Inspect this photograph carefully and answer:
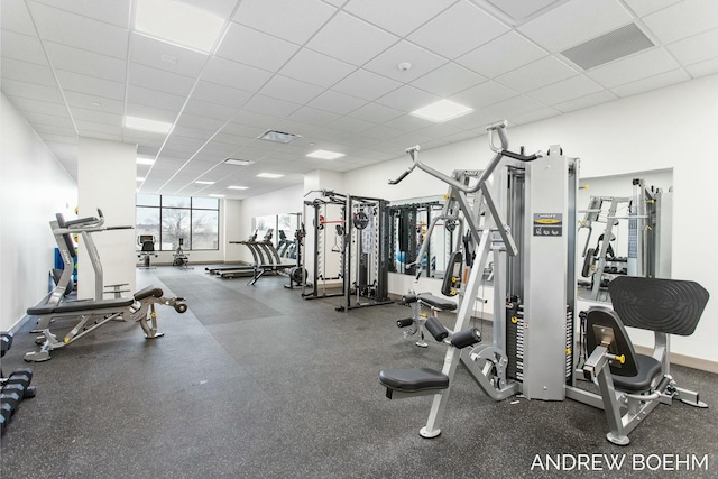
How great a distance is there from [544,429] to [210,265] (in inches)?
534

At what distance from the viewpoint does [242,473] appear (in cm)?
181

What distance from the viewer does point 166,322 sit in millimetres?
4973

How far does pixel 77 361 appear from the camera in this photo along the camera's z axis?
3402mm

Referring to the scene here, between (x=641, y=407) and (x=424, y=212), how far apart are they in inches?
174

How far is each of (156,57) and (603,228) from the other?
5.36 metres

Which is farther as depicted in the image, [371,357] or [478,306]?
[478,306]

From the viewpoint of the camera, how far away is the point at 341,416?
7.86 ft

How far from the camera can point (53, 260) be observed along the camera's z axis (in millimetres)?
6844

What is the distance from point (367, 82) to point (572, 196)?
2.20m

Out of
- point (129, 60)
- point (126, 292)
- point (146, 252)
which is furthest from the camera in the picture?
point (146, 252)

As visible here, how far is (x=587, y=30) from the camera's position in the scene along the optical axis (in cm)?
260

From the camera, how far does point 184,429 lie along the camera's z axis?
2.23 meters

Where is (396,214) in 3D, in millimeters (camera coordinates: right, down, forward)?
(744, -488, 6836)

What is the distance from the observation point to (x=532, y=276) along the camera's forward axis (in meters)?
2.67

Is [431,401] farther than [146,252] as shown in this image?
No

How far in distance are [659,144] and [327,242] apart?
6.14 m

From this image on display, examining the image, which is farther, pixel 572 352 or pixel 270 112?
pixel 270 112

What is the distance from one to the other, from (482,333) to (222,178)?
310 inches

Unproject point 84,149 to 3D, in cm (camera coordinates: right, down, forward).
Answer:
(-433, -142, 545)

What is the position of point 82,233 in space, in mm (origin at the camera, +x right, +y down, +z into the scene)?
(-3518, -71, 4395)

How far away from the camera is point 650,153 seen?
142 inches

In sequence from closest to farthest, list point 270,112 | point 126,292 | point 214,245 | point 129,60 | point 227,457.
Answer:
point 227,457, point 129,60, point 270,112, point 126,292, point 214,245
